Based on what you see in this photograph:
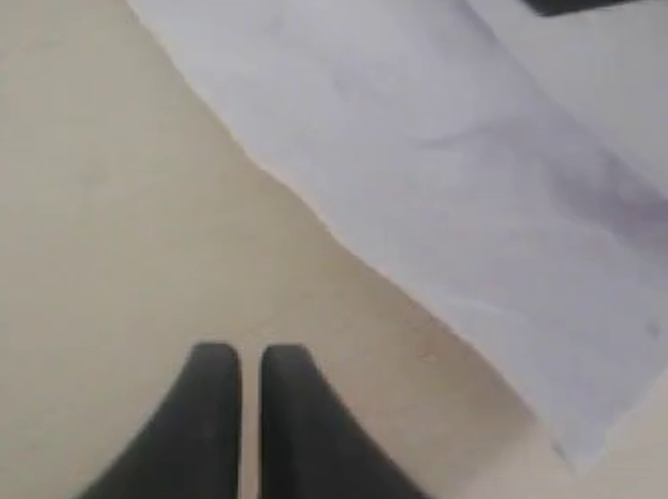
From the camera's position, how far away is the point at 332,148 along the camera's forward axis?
0.233 m

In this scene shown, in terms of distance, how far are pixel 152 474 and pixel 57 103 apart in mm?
148

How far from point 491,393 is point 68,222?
0.112m

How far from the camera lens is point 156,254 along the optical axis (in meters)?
0.214

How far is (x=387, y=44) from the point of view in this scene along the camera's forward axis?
0.240 metres

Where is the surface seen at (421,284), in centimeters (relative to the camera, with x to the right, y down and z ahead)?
(2.2, 0.9, 23.2)

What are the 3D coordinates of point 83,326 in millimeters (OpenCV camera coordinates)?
(-58, 18, 205)

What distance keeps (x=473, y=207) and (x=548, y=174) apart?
2.4 cm

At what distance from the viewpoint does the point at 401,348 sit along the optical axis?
0.226 meters

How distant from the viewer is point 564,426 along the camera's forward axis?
0.233 metres

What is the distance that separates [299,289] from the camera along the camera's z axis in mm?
222

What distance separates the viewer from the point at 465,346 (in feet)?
0.755

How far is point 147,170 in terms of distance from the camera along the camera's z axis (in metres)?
0.218

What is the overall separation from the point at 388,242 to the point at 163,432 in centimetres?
13.9

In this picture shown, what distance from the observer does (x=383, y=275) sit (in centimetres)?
22.9

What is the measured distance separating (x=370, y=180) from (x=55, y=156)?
0.080m

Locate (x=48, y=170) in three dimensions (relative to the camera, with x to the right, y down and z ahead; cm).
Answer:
(-6.8, -1.9, 21.1)
